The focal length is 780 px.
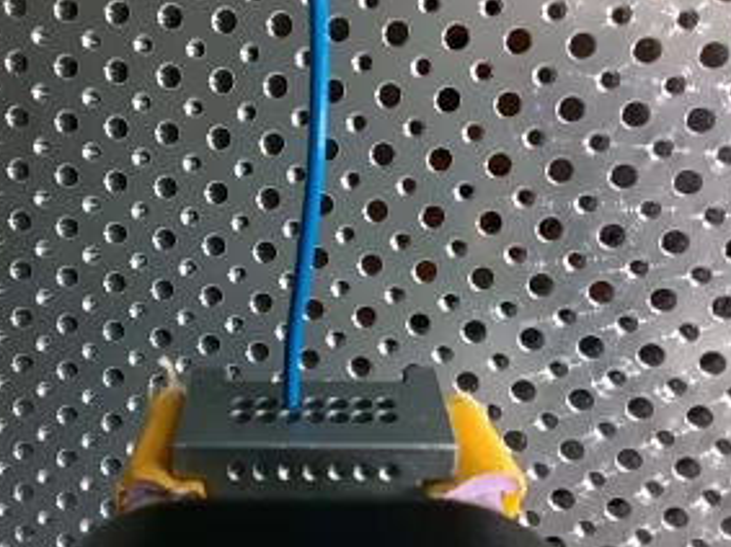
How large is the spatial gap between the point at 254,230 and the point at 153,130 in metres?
0.053

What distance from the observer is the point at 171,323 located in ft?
0.991

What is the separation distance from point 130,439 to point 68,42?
15.8 centimetres

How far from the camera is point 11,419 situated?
0.321 meters

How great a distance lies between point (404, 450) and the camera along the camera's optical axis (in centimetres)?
10.1

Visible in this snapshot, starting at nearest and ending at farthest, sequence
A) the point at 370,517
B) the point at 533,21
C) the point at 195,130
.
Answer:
1. the point at 370,517
2. the point at 533,21
3. the point at 195,130

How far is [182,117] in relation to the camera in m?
0.284

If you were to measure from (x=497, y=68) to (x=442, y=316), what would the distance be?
8.8cm

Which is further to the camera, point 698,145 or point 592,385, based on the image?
point 592,385

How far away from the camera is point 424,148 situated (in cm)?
27.6

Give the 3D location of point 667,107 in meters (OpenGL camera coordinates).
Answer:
(0.097, 0.054, -0.264)

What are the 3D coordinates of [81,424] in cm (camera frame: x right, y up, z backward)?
(-11.9, -6.3, -31.7)

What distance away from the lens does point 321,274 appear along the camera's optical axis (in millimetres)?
290

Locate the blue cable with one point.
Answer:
[313,169]

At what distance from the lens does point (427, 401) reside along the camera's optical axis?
11.0 cm

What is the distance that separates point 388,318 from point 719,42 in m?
0.139

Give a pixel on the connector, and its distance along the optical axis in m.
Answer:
(313, 429), 0.103 m

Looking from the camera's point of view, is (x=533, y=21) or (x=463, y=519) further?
(x=533, y=21)

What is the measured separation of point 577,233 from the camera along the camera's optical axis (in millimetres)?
276
